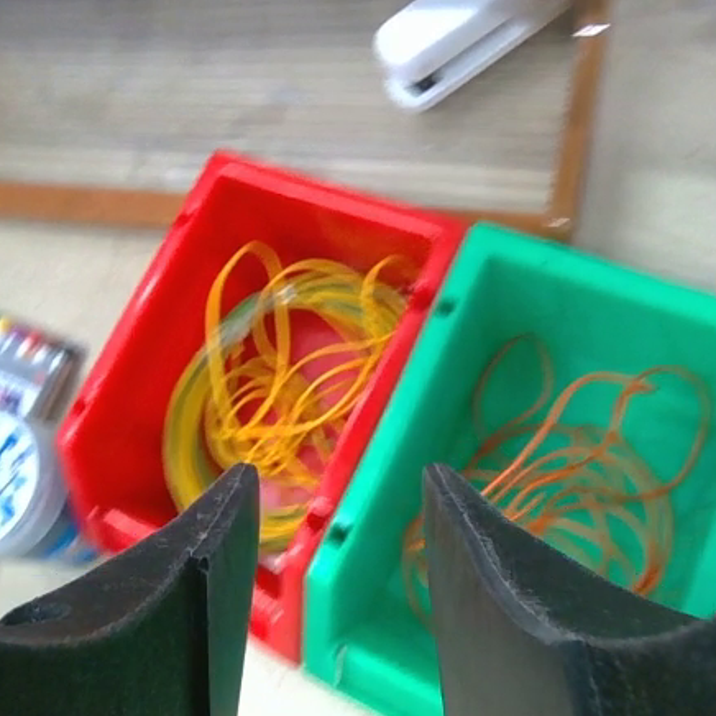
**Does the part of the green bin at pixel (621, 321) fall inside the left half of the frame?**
no

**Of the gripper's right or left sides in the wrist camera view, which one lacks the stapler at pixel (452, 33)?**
left

